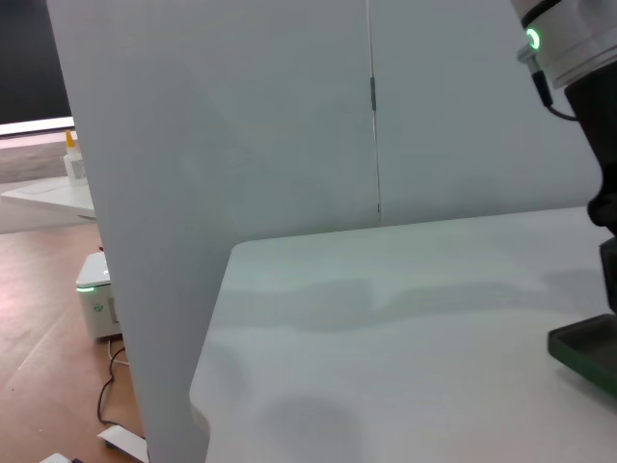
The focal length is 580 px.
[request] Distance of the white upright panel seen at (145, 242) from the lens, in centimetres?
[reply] approximately 85.9 centimetres
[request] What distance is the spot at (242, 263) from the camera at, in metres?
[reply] approximately 0.726 metres
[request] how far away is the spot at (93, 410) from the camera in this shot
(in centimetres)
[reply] approximately 192.8 centimetres
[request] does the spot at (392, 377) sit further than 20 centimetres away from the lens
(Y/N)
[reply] Y
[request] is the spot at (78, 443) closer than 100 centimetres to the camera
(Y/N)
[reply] N
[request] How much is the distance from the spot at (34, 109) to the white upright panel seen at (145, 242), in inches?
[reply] approximately 126.6 inches
